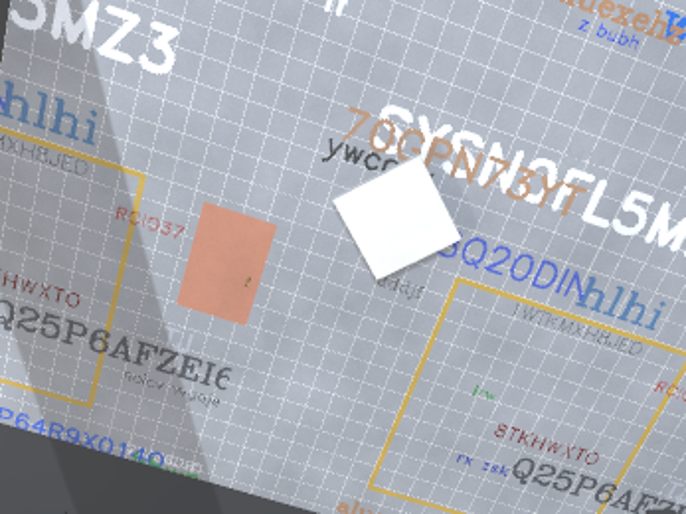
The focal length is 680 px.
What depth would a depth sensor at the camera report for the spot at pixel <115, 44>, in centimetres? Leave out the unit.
30.7
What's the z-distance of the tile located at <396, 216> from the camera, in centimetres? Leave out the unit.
32.3
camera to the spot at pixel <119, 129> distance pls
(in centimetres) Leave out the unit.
31.9
